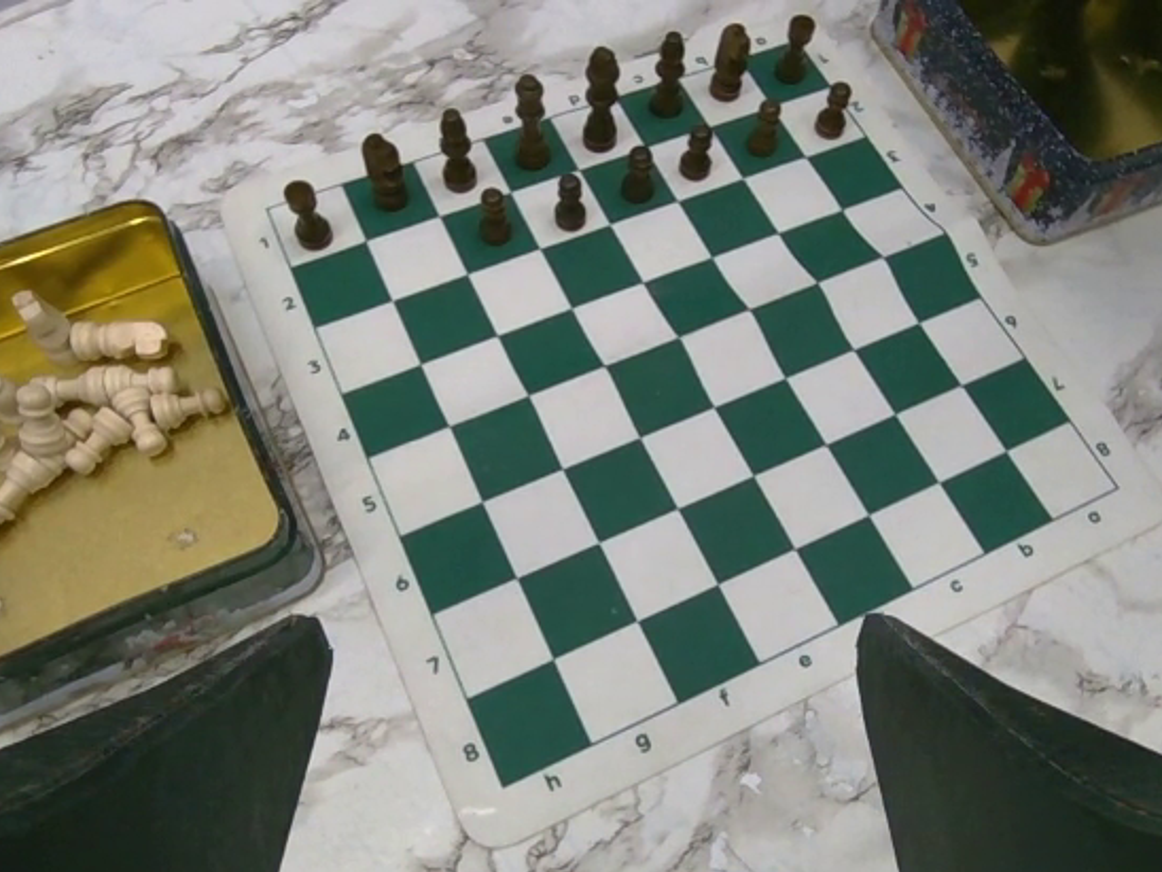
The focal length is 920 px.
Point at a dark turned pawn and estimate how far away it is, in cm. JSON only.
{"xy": [454, 132], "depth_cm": 41.9}
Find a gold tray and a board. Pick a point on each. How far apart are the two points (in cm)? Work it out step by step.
Gold tray: at (147, 535), depth ~ 37.3 cm
Board: at (702, 425), depth ~ 40.9 cm
Gap across the image ~ 23.4 cm
Depth gap = 40.9 - 37.3 = 3.6 cm
Straight-line distance = sqrt(gap across the image**2 + depth gap**2) = sqrt(23.4**2 + 3.6**2) = 23.7 cm
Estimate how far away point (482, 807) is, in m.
0.343
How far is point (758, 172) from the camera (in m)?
0.465
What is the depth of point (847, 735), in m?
0.362
